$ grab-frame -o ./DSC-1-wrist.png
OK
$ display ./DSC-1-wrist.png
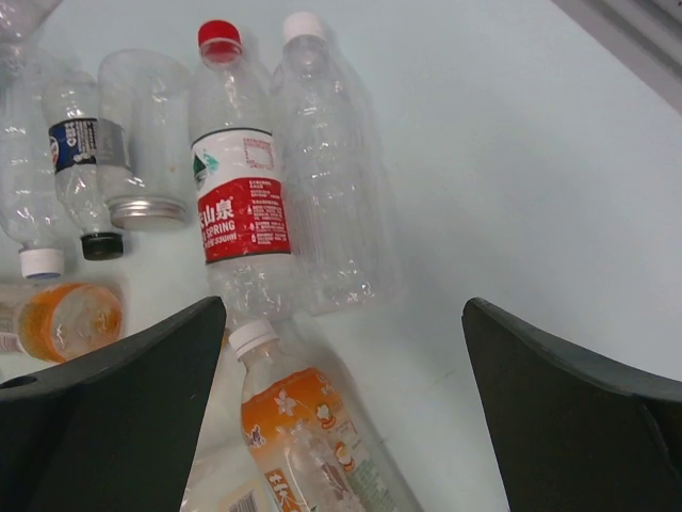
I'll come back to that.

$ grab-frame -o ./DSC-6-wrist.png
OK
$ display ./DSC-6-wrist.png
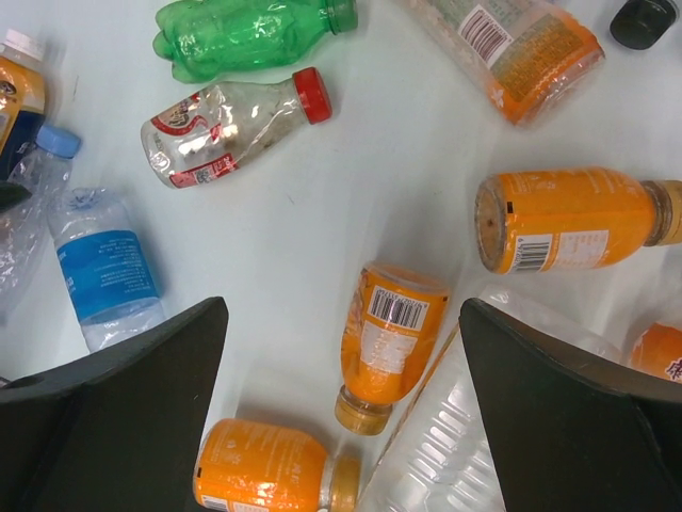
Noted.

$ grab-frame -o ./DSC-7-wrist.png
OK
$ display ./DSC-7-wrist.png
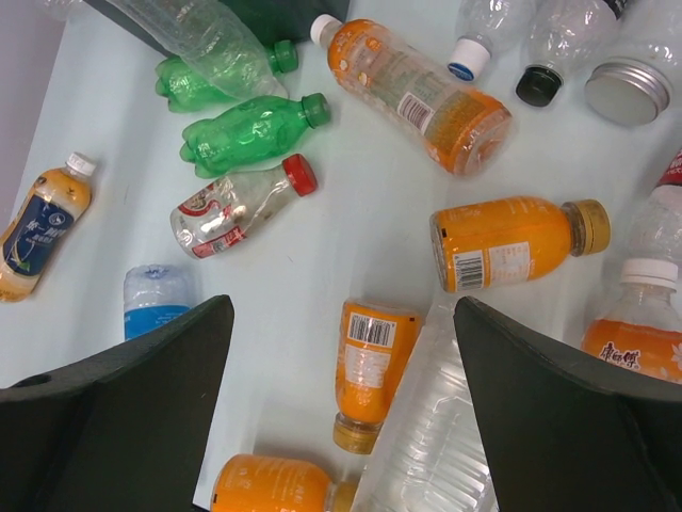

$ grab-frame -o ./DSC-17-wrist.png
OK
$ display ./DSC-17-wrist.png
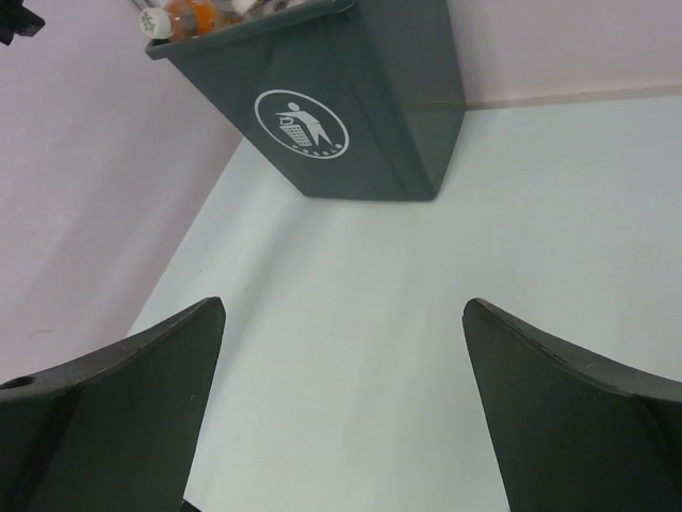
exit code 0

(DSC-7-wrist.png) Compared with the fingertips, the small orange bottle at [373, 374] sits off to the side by 2 cm to the right.
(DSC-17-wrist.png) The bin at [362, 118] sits 39 cm from the gripper's fingertips.
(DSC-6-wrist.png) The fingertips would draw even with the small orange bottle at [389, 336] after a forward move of 5 cm.
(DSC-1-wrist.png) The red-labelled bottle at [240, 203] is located 14 cm from the end effector's fingertips.
